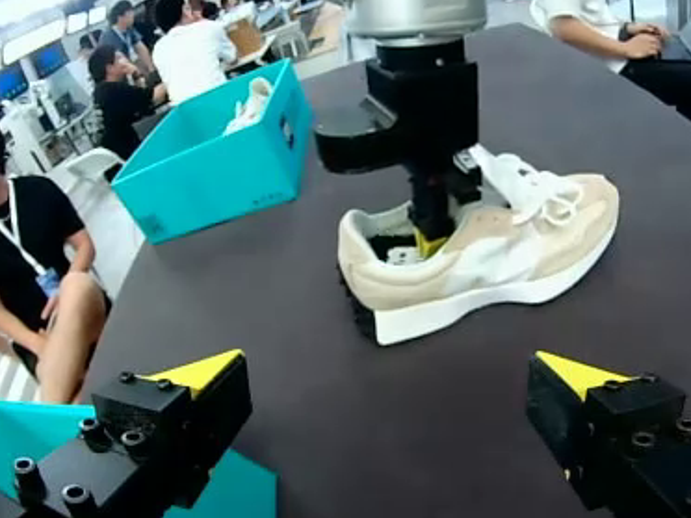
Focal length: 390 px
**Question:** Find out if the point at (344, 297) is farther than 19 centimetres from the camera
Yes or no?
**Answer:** yes

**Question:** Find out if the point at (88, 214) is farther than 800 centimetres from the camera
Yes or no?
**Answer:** no

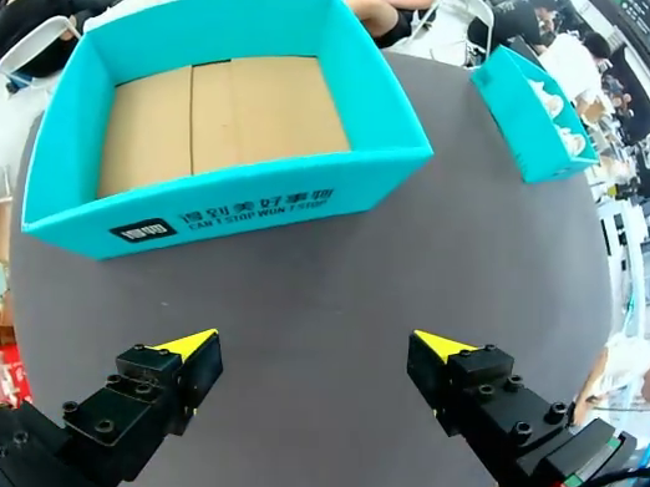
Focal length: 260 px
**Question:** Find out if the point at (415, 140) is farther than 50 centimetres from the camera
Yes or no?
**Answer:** no

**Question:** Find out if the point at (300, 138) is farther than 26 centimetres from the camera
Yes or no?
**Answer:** yes

